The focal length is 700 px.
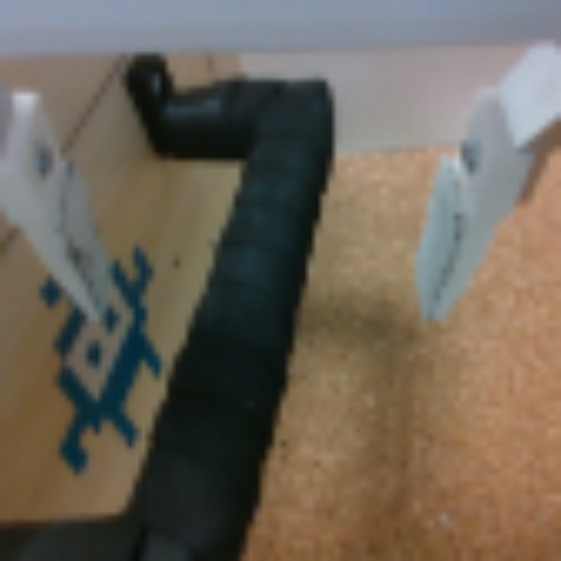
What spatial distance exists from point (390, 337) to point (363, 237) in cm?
8.0

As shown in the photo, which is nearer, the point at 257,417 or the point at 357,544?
the point at 257,417

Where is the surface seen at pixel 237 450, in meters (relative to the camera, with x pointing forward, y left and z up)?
(0.165, 0.012, -0.040)

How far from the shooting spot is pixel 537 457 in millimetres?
304

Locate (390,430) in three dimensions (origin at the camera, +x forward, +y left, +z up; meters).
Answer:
(0.331, -0.049, -0.070)

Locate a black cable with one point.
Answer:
(243, 317)

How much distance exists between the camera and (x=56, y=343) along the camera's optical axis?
0.747ft

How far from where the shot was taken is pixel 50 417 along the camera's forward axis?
8.80 inches

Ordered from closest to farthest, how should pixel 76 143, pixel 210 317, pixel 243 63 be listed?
pixel 210 317, pixel 76 143, pixel 243 63

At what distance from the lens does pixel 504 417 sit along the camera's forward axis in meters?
0.321

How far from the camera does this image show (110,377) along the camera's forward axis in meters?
0.255

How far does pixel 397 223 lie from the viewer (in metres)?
0.426

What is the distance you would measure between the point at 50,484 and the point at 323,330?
0.190 meters

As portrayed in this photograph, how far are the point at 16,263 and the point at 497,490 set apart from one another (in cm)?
21.2

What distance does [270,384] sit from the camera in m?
0.179

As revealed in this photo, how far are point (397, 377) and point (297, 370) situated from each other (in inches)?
2.09

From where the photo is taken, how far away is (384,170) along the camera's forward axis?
18.27 inches

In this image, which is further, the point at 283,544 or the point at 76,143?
the point at 283,544
